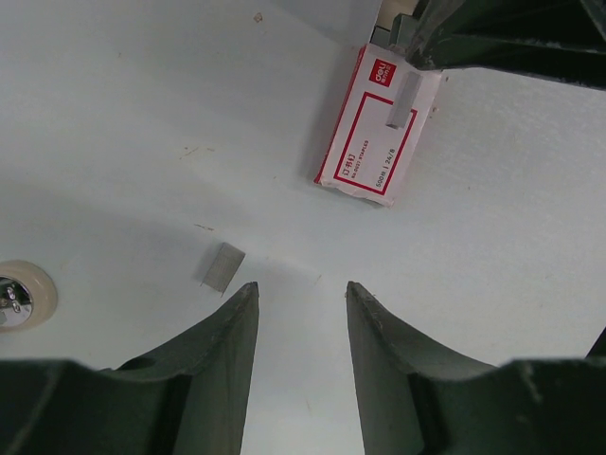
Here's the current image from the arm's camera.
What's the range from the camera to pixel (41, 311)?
18.6cm
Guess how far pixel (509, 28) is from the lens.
10.6cm
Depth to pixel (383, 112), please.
16.7cm
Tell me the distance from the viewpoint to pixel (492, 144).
18.3cm
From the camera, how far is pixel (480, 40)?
11.6cm
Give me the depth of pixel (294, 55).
17.0cm
